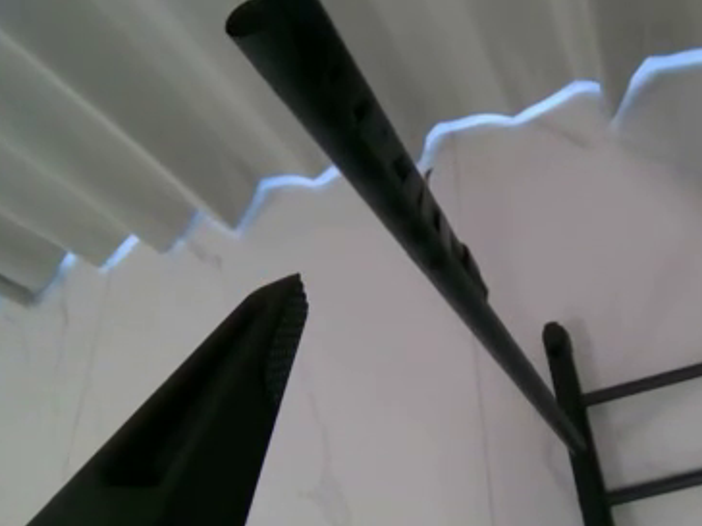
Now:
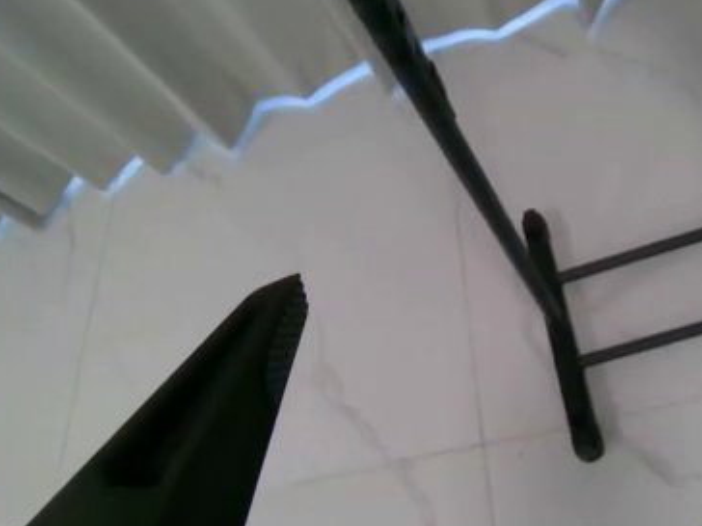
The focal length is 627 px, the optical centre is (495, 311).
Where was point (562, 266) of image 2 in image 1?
[586, 388]
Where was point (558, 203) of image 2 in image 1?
[580, 314]
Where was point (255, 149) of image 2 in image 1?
[259, 229]
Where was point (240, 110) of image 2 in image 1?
[243, 188]
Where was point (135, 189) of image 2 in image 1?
[133, 266]
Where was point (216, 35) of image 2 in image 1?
[222, 119]
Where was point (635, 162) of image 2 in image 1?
[663, 272]
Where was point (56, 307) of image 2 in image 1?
[45, 393]
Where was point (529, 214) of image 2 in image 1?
[550, 327]
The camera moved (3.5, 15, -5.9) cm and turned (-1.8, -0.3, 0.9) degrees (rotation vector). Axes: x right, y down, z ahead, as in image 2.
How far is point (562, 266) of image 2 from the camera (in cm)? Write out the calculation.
Same point in image 1: (586, 388)
Lens distortion: small
Corrected for the turn = (586, 388) rotated by (1.8, 0.3, -0.9) degrees = (590, 367)
Disparity in y = 367 - 266 = 101 px
Pixels from centre = 367 - 311 = 56 px
Depth = (focal length * move down - pixels from centre * move ahead) / disparity = (627 * 15 - 56 * (-5.9)) / 101 = (9405 - (-330.4)) / 101 = 9735.4 / 101 = 96.4 cm
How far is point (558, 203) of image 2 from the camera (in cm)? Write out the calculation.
Same point in image 1: (580, 314)
Lens distortion: small
Corrected for the turn = (580, 314) rotated by (1.8, 0.3, -0.9) degrees = (583, 293)
Disparity in y = 293 - 203 = 90 px
Pixels from centre = 293 - 311 = -18 px
Depth = (focal length * move down - pixels from centre * move ahead) / disparity = (627 * 15 - (-18) * (-5.9)) / 90 = (9405 - 106.2) / 90 = 9298.8 / 90 = 103.3 cm
